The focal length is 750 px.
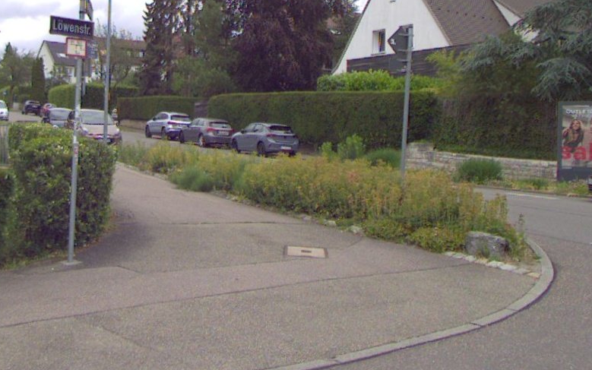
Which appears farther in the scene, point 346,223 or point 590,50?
point 590,50

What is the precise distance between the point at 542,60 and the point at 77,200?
21.1m

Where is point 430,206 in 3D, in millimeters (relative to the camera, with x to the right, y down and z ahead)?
(1841, 273, 11207)

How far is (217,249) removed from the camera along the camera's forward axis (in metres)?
8.81

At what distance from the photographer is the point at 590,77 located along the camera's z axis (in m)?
26.9

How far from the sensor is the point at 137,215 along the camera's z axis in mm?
10752

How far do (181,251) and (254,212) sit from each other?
3.96m

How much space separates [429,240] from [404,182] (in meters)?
1.43

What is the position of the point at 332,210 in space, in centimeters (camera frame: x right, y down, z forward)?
(53, 37, 1243)

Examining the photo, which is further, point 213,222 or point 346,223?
point 346,223

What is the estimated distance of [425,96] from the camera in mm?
30120

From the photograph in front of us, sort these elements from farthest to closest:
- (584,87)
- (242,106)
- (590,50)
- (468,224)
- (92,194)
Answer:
(242,106) > (590,50) > (584,87) > (468,224) > (92,194)

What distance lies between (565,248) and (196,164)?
8824 mm

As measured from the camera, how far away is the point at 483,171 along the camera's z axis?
23.7 metres

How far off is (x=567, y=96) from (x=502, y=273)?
16261 mm

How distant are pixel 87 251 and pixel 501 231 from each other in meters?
5.47

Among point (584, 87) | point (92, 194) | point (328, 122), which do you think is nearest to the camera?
point (92, 194)

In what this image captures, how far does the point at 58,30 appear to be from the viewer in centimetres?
780

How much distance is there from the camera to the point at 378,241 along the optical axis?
1016 centimetres

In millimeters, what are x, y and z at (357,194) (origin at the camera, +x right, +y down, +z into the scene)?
(945, 128, 12573)

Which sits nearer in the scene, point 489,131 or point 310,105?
point 489,131

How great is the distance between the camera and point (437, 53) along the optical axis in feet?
98.8

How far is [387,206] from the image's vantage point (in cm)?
1148
